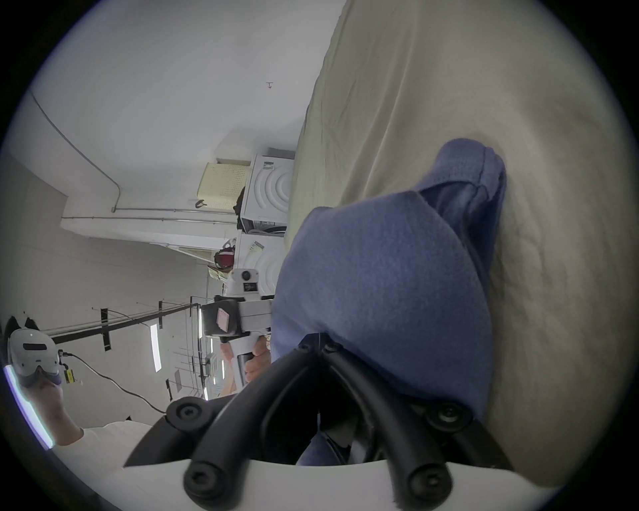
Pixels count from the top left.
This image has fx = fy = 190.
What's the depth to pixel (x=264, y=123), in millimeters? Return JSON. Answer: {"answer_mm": 1122}
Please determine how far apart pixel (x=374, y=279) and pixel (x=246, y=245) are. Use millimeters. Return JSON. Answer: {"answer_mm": 1241}
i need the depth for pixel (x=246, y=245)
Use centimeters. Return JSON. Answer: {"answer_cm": 120.1}
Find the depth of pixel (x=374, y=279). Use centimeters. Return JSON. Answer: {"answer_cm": 7.4}
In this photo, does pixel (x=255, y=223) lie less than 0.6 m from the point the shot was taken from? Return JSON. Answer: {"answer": false}
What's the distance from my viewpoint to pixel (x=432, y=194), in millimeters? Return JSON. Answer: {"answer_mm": 65}
